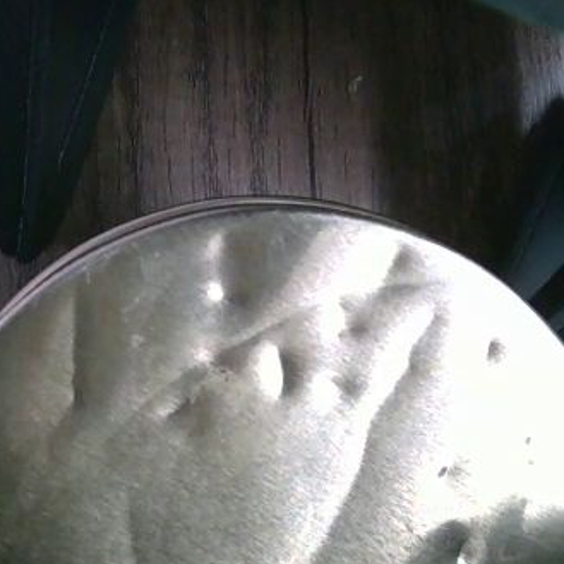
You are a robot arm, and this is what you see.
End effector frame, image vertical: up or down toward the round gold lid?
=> Up
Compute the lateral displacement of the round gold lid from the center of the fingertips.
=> 1mm to the left
